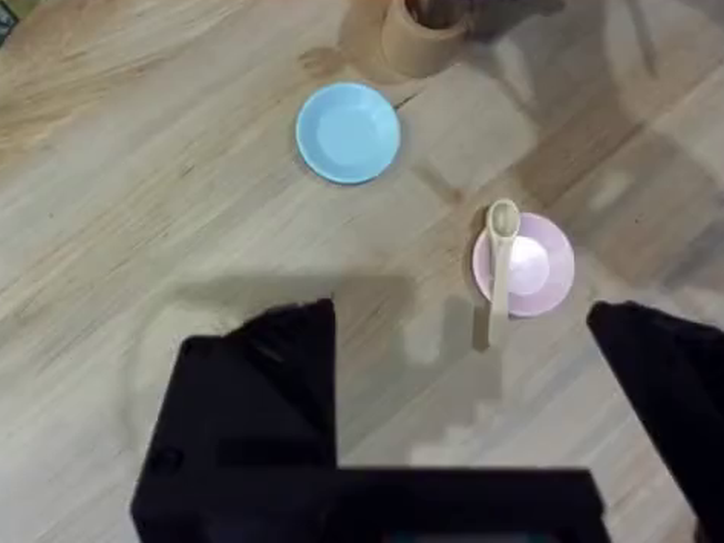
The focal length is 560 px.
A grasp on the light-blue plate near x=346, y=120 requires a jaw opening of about 78 millimeters.
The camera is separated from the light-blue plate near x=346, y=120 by 431 millimeters.
